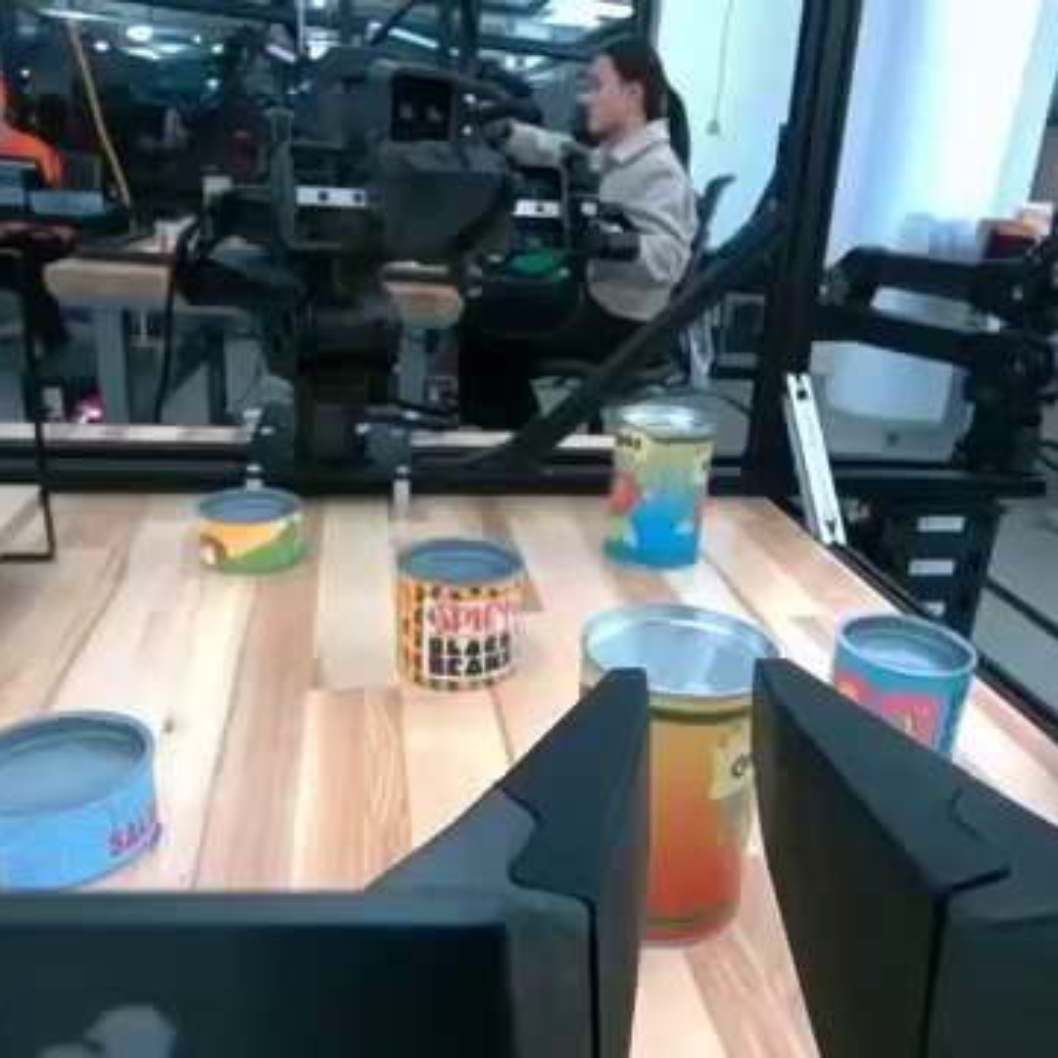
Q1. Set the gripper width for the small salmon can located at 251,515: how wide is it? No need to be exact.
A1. 6 cm

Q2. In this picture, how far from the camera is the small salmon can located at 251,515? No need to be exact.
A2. 59 cm

